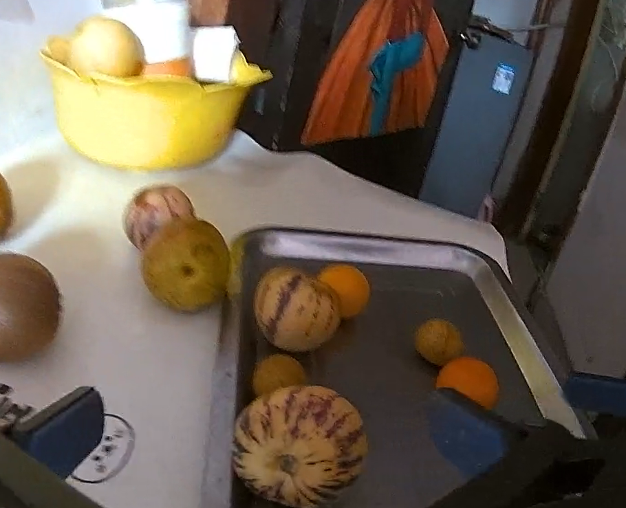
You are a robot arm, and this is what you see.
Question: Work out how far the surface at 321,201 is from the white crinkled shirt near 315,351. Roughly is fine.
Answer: This photo doesn't show any white crinkled shirt.

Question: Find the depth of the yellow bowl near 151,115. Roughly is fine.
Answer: That's 38 centimetres.

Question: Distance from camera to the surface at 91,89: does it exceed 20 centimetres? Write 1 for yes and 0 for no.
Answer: 1

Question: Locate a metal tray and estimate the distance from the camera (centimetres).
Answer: 397,248, 38 centimetres

